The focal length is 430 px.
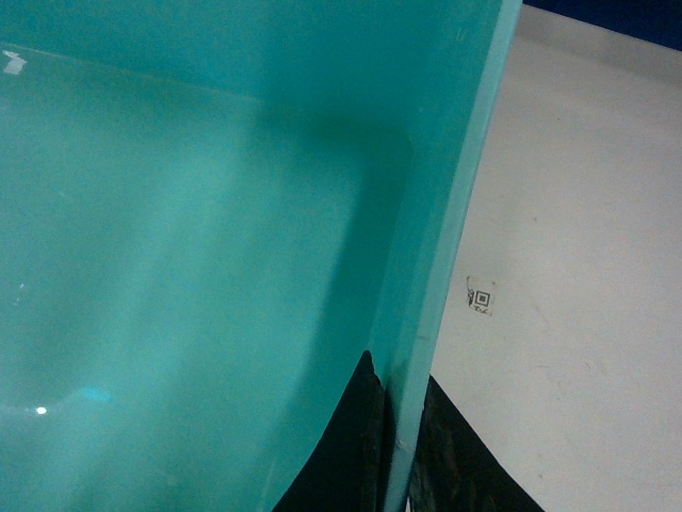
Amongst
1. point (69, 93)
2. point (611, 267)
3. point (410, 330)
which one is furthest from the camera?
point (611, 267)

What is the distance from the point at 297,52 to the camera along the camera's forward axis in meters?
0.16

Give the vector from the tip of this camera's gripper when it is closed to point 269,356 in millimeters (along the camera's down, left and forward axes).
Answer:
(14, 41, 71)

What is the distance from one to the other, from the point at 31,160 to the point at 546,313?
10.55 inches

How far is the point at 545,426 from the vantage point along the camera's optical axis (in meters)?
0.22

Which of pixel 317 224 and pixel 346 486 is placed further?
pixel 317 224

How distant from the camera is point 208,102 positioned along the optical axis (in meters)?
0.19

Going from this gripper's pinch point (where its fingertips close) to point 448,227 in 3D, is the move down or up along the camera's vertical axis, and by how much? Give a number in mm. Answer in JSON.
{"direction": "up", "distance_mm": 30}

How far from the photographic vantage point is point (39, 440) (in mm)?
163

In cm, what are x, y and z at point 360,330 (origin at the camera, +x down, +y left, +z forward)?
(2.7, -0.5, 17.4)

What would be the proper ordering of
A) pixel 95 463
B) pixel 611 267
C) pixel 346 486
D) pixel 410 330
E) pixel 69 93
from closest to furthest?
pixel 346 486 → pixel 410 330 → pixel 95 463 → pixel 69 93 → pixel 611 267

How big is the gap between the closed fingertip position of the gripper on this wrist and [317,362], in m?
0.07

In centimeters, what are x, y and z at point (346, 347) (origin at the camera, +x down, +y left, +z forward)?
(3.3, 0.1, 17.3)

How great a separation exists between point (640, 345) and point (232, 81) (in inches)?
10.10

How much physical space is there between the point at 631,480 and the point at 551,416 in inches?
1.89

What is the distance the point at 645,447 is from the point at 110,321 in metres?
0.27

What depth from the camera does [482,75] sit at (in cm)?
8.0

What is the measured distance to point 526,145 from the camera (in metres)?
0.29

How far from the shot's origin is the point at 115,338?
0.17m

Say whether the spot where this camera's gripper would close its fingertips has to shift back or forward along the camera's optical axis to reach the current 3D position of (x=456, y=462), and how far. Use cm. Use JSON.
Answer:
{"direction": "back", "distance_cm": 3.3}

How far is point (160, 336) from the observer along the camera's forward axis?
17.3 centimetres

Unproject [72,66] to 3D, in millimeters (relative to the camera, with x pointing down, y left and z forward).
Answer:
(-89, 124, 192)

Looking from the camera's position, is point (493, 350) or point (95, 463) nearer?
point (95, 463)

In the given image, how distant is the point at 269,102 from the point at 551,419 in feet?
0.70

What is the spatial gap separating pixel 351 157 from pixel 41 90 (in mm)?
141

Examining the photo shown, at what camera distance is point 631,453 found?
0.727 ft

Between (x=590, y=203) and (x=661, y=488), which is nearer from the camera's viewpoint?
(x=661, y=488)
